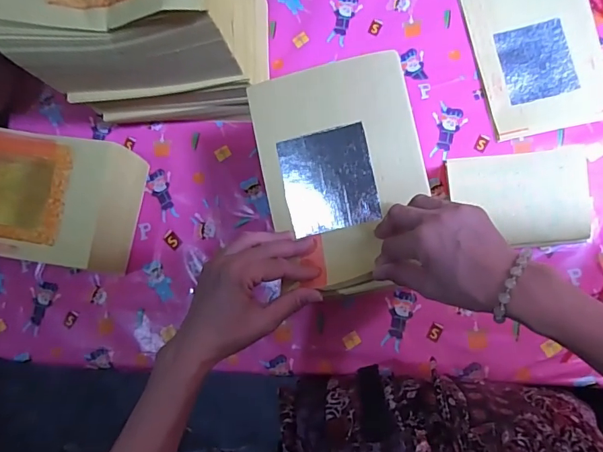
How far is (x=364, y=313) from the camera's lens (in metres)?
0.595

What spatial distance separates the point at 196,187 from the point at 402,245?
0.370 meters

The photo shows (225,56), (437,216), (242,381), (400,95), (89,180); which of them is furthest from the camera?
(242,381)

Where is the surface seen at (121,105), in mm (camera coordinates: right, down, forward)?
(-234, -159, 619)

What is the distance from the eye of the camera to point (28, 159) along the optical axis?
588mm

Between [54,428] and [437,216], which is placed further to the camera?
[54,428]

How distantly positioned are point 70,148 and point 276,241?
1.072ft

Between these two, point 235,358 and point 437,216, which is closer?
point 437,216

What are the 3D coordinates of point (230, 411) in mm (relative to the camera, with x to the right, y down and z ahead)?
(-208, 551, 1370)

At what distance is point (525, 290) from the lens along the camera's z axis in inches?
12.59

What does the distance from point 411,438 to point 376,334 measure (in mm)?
270

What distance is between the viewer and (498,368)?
1.816 feet

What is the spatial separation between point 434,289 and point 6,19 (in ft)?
1.568

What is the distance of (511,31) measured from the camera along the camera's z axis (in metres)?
0.605

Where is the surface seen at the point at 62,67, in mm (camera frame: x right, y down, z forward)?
(-263, -176, 529)

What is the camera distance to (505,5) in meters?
0.612

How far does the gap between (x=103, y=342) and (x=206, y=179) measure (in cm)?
26.4

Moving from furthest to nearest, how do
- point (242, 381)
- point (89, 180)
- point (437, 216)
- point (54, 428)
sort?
point (54, 428) > point (242, 381) > point (89, 180) > point (437, 216)

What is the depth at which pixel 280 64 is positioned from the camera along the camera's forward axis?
65.6 centimetres

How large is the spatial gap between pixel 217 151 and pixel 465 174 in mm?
339

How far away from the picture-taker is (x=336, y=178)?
0.452 metres

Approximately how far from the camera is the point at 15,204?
59.2 cm
